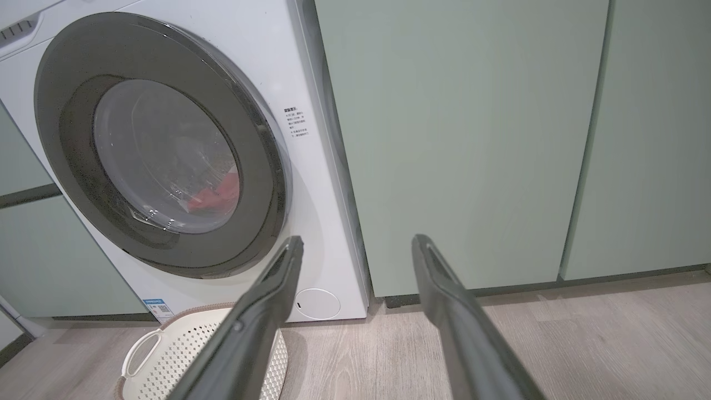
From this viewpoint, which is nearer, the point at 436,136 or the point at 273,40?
the point at 273,40

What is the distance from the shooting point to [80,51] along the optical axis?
39.9cm

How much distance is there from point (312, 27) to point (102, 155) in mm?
508

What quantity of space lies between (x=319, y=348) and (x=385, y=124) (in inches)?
22.29

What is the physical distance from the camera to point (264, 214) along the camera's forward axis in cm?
52.4

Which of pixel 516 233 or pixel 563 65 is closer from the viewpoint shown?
pixel 563 65

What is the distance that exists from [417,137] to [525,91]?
0.185 meters

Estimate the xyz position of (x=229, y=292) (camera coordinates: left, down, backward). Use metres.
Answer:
(0.333, 0.180, -0.701)

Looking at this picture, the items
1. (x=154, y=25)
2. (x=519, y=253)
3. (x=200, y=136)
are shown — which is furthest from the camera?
(x=519, y=253)

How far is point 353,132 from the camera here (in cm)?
48.6

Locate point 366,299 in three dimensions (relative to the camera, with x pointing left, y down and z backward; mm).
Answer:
(-24, 198, -708)

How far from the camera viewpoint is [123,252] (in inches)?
26.22

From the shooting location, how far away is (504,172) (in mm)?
508

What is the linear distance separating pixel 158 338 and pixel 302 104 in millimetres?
632

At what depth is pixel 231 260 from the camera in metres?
0.586

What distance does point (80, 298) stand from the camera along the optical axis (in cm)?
80.3

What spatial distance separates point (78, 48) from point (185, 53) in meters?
0.189

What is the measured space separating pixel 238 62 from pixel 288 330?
0.654 meters

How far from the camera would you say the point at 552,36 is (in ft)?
1.295

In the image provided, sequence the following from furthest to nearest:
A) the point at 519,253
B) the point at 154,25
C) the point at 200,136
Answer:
the point at 519,253 > the point at 200,136 > the point at 154,25

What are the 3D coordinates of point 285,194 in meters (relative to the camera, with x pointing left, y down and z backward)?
(0.131, -0.053, -0.496)

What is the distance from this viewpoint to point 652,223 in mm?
542

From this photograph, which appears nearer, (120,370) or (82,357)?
(120,370)
